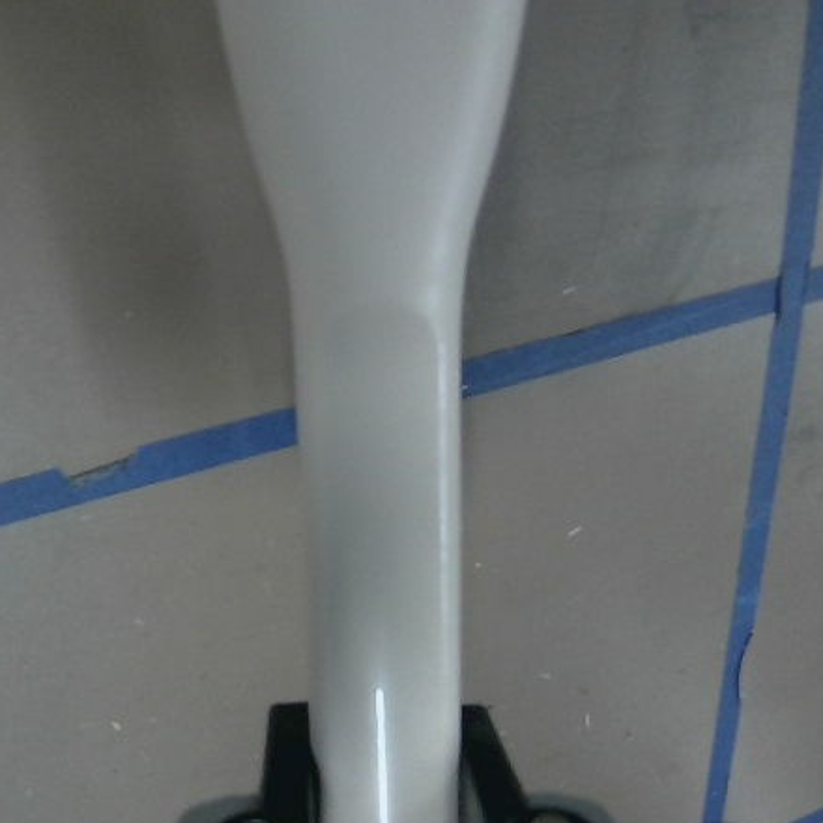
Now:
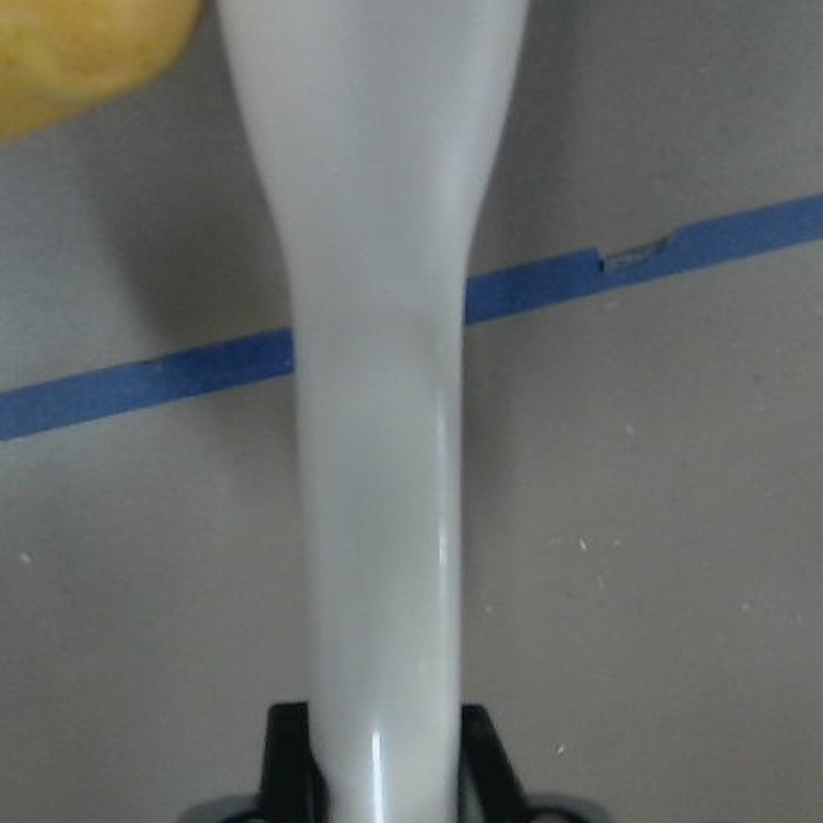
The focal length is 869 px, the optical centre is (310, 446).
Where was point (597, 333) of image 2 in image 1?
[82, 541]
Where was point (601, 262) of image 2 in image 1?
[69, 481]
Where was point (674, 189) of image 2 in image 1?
[128, 415]
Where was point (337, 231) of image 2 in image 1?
moved
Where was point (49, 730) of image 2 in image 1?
out of view
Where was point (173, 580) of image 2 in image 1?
out of view
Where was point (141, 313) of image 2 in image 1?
out of view
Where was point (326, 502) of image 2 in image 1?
moved
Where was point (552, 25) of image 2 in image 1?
out of view
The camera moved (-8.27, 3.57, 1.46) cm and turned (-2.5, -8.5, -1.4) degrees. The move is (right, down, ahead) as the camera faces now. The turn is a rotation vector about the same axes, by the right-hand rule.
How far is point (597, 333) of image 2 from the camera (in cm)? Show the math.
Same point in image 1: (82, 541)
Lens distortion: small
Corrected for the turn = (82, 541) rotated by (2.5, 8.5, 1.4) degrees = (214, 497)
Disparity in x = 214 - 597 = -383 px
Pixels from centre = 214 - 310 = -96 px
Depth = (focal length · move right - pixels from centre · move ahead) / disparity = (869 · (-8.27) - (-96) · 1.46) / (-383) = (-7186.63 - (-140.16)) / (-383) = -7046.47 / (-383) = 18.4 cm
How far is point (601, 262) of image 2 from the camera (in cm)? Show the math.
Same point in image 1: (69, 481)
Lens distortion: small
Corrected for the turn = (69, 481) rotated by (2.5, 8.5, 1.4) degrees = (203, 438)
Disparity in x = 203 - 601 = -398 px
Pixels from centre = 203 - 310 = -107 px
Depth = (focal length · move right - pixels from centre · move ahead) / disparity = (869 · (-8.27) - (-107) · 1.46) / (-398) = (-7186.63 - (-156.22)) / (-398) = -7030.41 / (-398) = 17.7 cm
